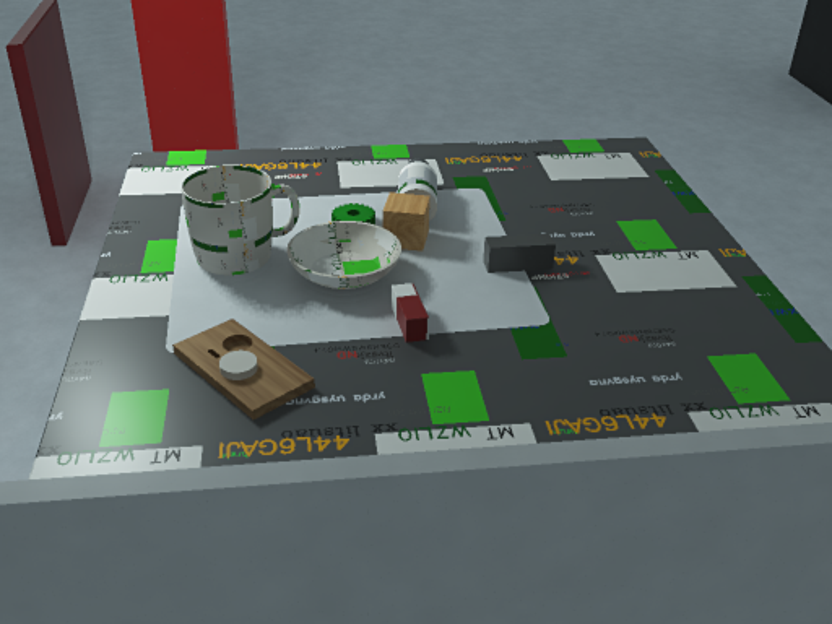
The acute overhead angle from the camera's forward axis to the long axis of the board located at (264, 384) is 45°.
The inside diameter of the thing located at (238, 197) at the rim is 9.5 cm.
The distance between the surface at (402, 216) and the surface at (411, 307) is 17.0 cm.
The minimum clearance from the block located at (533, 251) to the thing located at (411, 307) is 11.0 cm.
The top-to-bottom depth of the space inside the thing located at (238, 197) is 8.7 cm.
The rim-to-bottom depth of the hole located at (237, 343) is 0.9 cm.
